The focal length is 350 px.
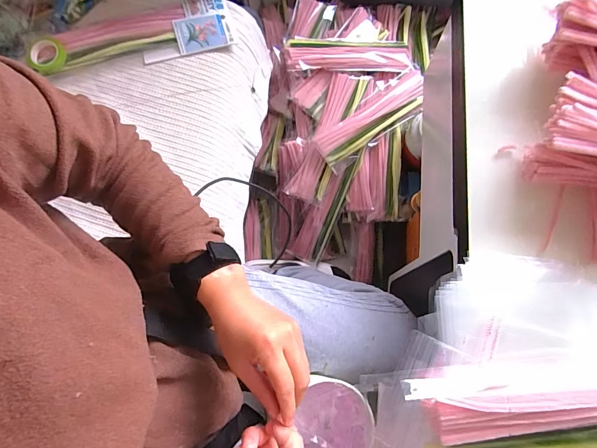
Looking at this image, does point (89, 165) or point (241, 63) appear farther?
point (241, 63)

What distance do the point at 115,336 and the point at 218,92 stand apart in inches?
19.75

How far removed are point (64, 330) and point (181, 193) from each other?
177 mm

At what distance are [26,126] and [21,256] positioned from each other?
3.93 inches

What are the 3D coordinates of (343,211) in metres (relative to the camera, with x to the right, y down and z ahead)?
(0.107, -0.030, 0.838)

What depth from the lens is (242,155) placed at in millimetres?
670

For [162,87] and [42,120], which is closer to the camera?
[42,120]

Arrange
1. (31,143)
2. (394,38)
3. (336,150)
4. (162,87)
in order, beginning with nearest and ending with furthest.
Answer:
1. (31,143)
2. (162,87)
3. (336,150)
4. (394,38)

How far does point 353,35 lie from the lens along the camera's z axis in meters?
0.89

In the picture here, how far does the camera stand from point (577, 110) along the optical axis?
0.33 m

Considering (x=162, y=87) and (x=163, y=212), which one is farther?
(x=162, y=87)

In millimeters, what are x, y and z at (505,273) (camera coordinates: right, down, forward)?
(206, 49, 352)

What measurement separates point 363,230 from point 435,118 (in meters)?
0.31

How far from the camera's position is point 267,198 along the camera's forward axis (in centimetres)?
96.1

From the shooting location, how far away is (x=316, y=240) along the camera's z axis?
868mm

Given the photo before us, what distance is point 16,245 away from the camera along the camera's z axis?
0.20 m

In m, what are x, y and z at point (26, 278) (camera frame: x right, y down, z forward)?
(-0.149, 0.029, 0.193)

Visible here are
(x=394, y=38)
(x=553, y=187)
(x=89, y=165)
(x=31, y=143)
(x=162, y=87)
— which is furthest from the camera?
(x=394, y=38)

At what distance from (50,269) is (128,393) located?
9.8cm

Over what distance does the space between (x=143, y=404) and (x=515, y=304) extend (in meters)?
0.34

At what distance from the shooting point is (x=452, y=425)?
0.29m

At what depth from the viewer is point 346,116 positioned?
2.612 ft

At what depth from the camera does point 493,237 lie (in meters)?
0.38
